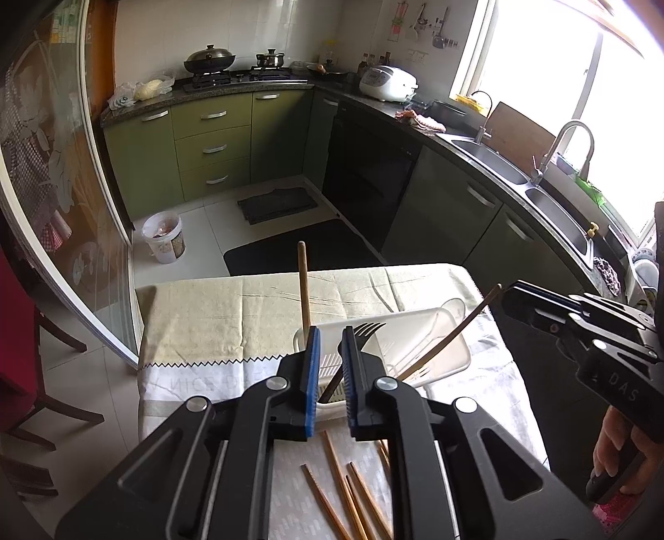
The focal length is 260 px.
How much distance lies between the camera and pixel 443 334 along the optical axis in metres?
0.217

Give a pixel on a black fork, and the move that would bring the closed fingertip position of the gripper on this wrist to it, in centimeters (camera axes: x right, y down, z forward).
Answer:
(365, 328), offset (3.0, 1.1, 7.4)

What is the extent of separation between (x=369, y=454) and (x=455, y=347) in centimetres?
17.9

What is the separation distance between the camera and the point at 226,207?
1.580 metres

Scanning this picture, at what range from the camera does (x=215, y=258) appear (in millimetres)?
1304

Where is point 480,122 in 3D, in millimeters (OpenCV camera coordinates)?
(818, -813, 1036)

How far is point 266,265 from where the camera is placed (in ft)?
4.329

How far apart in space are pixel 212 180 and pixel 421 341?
1609 mm

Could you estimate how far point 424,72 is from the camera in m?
1.154

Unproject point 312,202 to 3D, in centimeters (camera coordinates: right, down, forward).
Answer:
(-12.1, -47.7, 170.0)

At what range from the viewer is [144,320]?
12.68 inches

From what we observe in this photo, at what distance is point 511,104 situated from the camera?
3.020 feet

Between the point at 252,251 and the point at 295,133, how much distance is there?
831mm

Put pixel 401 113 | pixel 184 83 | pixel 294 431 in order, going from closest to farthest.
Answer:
pixel 294 431, pixel 401 113, pixel 184 83

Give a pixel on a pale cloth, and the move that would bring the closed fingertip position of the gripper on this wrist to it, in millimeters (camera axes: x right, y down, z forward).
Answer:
(233, 316), offset (-140, 29, 219)

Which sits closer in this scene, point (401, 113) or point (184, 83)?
point (401, 113)

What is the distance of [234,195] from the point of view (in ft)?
5.308

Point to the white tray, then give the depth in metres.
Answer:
(452, 357), 0.190 metres

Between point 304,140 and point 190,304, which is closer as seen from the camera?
point 190,304

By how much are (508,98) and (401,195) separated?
943 millimetres

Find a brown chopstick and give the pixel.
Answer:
(304, 291)
